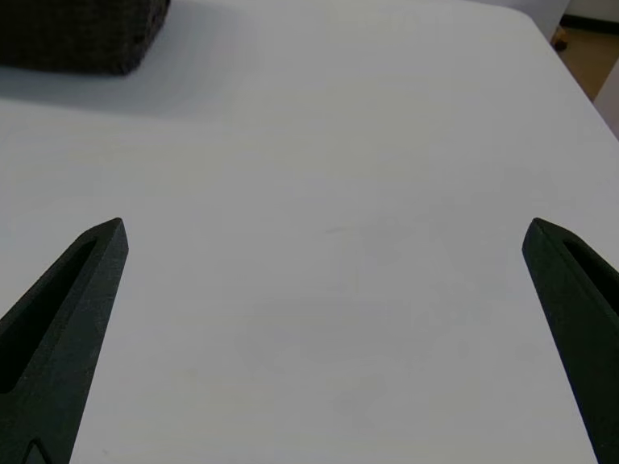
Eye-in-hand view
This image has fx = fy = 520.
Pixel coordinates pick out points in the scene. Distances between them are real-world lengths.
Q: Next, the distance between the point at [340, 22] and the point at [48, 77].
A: Roughly 10.6 inches.
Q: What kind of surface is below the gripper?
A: It is a smooth, plain white tabletop.
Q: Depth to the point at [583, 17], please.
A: Roughly 108.1 inches.
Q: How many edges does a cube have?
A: A cube has twelve edges.
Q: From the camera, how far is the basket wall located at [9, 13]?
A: Roughly 11.5 inches.
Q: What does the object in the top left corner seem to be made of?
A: It seems to be made of a dark woven material, such as wicker or something similar.
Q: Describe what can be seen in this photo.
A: A mostly empty white tabletop fills the view, with two dark gripper fingers reaching in from the left and right sides. Part of a dark brown, woven-looking object, probably a basket, shows in the top left corner. A small patch of brown floor is visible past the table at the top right.
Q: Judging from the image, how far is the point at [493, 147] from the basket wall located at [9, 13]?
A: Roughly 11.8 inches.
